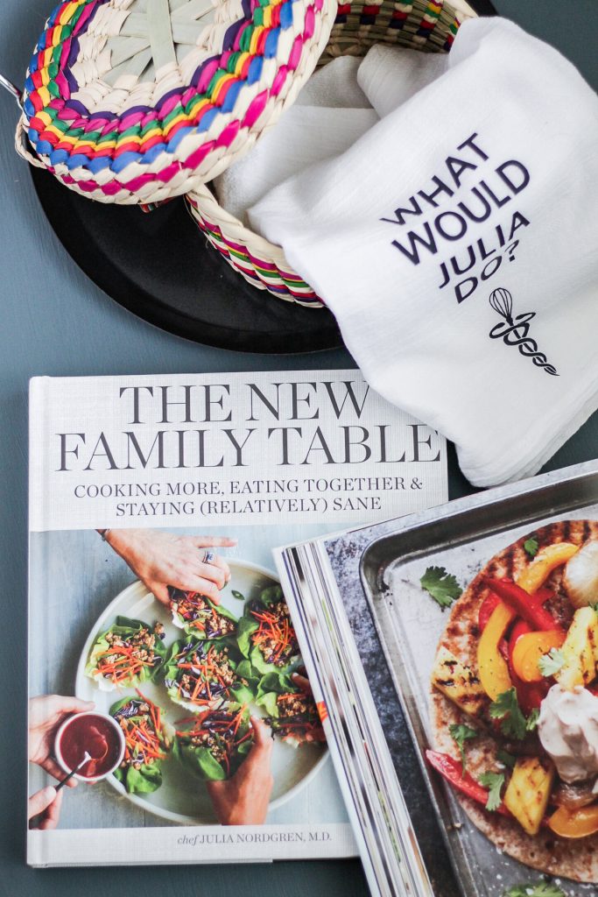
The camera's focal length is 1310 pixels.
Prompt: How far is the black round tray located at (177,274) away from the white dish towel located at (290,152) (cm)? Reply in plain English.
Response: Measured point to point, the black round tray located at (177,274) and the white dish towel located at (290,152) are 9.0 cm apart.

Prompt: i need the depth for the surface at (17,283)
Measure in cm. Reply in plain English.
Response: The image puts the surface at (17,283) at a depth of 71.8 cm.

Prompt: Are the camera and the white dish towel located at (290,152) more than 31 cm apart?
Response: yes

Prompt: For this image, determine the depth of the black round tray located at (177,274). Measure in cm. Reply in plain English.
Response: The camera is separated from the black round tray located at (177,274) by 69.1 cm.

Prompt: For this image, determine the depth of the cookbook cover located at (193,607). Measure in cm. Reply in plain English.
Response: The cookbook cover located at (193,607) lies at roughly 68.7 cm from the camera.

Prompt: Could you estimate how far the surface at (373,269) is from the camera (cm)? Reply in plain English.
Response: The depth of the surface at (373,269) is 61.1 cm.

